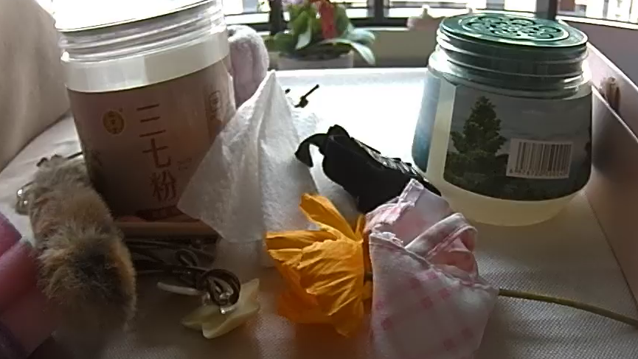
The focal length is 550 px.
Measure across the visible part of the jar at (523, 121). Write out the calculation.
Actual size ≈ 7.4 cm
Edge pixels: (420, 109), (590, 129)
Size in the image = √((590 − 420)² + (129 − 109)²) = 171 px
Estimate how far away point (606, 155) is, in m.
0.232
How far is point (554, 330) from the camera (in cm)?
18.4
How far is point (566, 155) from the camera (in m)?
0.220
